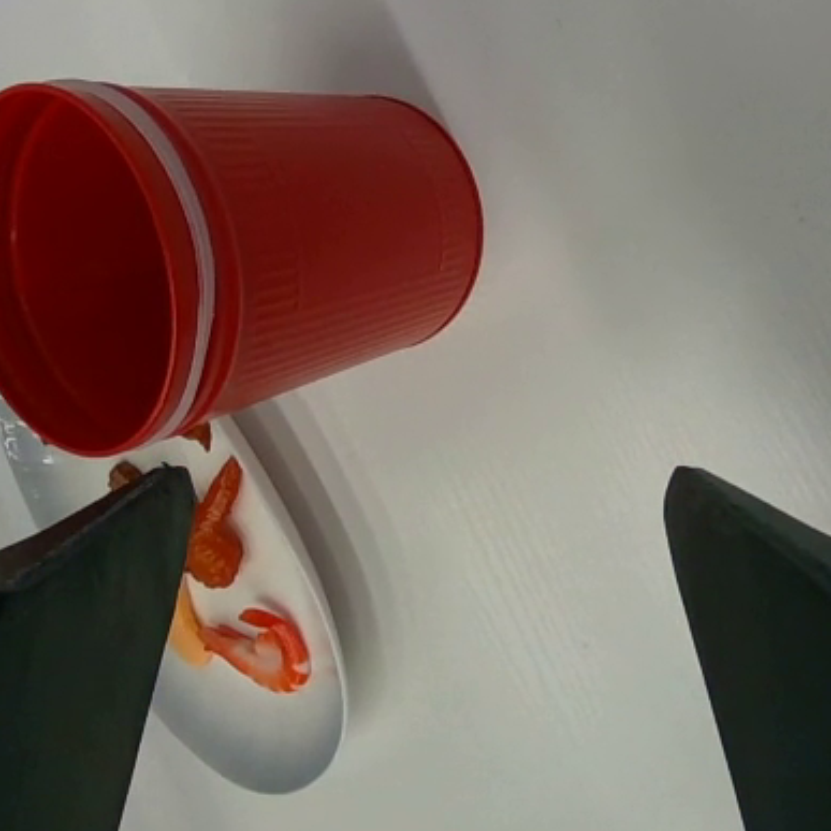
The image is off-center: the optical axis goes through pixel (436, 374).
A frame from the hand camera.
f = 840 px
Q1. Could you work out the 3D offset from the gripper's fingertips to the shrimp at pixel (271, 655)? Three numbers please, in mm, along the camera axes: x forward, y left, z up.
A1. [288, 84, -127]

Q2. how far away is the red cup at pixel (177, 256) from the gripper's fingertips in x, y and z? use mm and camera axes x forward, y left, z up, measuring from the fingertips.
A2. [54, 61, 48]

